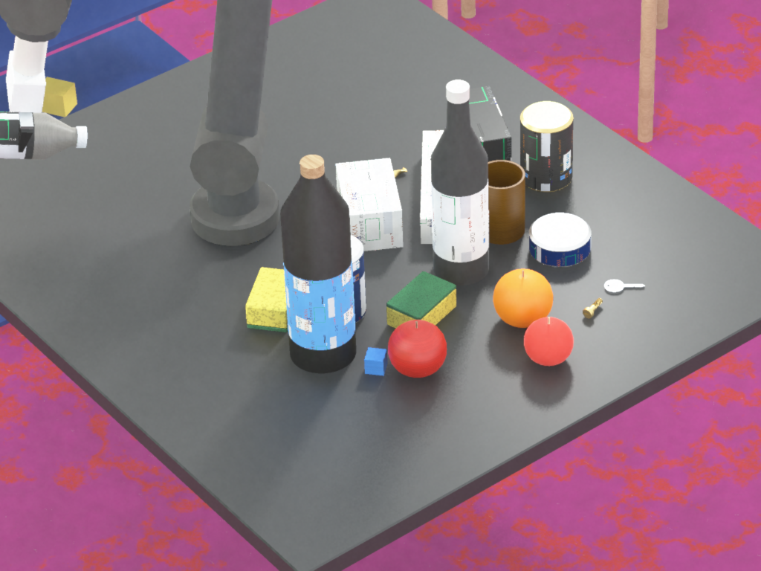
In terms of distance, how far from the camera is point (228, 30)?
374.1 centimetres

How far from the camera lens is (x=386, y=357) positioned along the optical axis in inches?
146.39

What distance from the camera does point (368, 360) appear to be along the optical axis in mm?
3698

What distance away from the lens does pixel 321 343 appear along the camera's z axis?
3686 millimetres

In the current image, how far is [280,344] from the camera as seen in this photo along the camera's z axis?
376.7 centimetres

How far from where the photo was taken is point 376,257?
3906 mm

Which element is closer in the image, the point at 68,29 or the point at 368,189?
the point at 368,189

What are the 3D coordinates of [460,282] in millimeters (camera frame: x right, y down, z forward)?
(108, -4, 3849)

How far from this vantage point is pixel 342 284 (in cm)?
364.1

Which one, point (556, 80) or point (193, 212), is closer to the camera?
point (193, 212)

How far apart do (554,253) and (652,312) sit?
16.3cm

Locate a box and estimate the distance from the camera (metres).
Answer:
(371, 202), 3.896 metres

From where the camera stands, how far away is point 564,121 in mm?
3953

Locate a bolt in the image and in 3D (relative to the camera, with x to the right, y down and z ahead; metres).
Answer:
[590,310], at (0.279, 0.033, 3.779)

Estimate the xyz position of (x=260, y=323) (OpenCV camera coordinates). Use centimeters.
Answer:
(-16.0, 5.0, 378.4)

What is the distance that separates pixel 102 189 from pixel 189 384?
0.456 metres

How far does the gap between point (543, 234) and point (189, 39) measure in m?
1.864

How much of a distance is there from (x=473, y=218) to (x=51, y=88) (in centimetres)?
137.0
